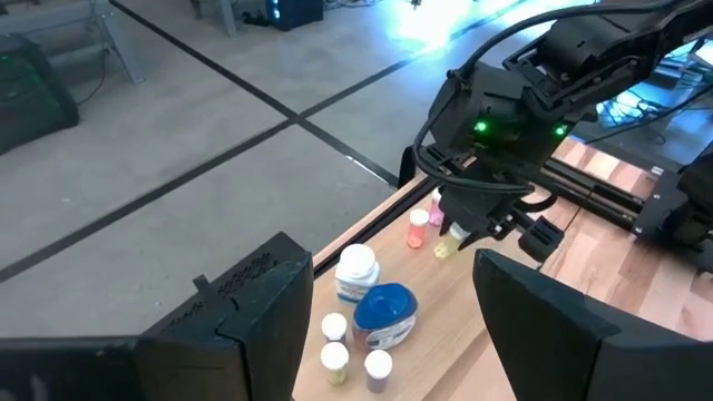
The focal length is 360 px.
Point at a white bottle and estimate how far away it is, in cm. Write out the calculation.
Position in the image: (358, 267)
Opposite edges: (335, 274), (379, 274)
Apparent span = 379 - 335 = 44 px
Actual span ~ 5.1 cm
Distance = focal length * actual span / apparent span = 360 * 5.1 / 44 = 41.7 cm
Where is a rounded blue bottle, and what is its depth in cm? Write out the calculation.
Position in the image: (384, 312)
Opposite edges: (363, 345), (406, 288)
Apparent span = sqrt((406 - 363)**2 + (345 - 288)**2) = 71 px
Actual span ~ 7.8 cm
Distance = focal length * actual span / apparent span = 360 * 7.8 / 71 = 39.5 cm
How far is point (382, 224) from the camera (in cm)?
59.1
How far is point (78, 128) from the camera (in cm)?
223.6
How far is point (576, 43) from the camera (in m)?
0.289
